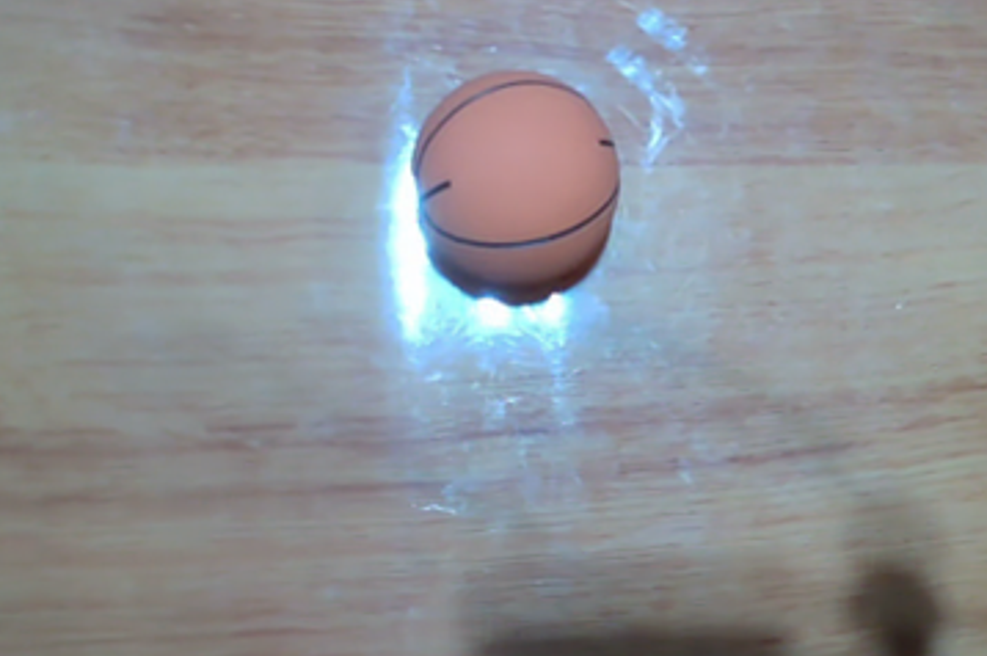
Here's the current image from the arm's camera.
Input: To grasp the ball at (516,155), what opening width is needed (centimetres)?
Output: 5.6
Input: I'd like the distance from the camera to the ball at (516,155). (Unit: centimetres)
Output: 33.4
